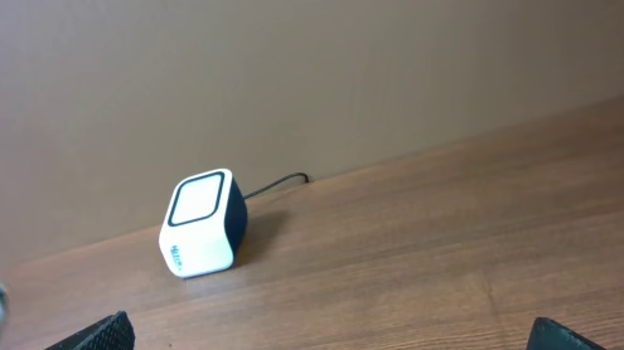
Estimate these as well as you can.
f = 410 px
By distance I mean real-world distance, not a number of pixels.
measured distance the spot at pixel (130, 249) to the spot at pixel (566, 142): 26 inches.
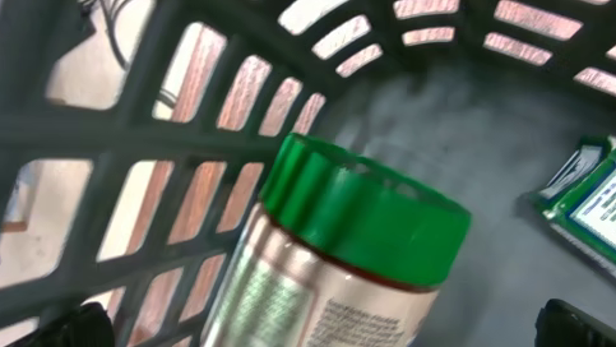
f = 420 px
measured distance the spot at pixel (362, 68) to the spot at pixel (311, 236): 3 inches.
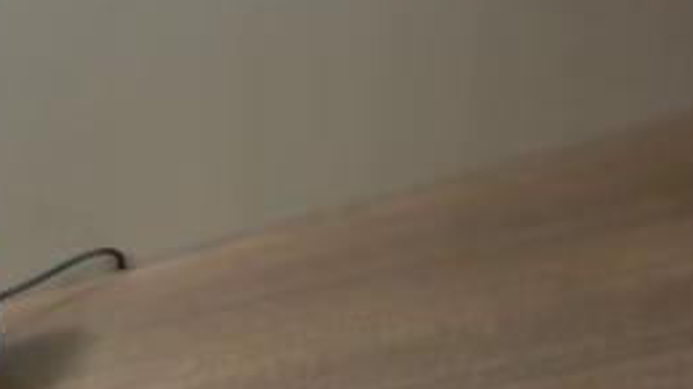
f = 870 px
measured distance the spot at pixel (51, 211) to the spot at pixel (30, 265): 2 inches.
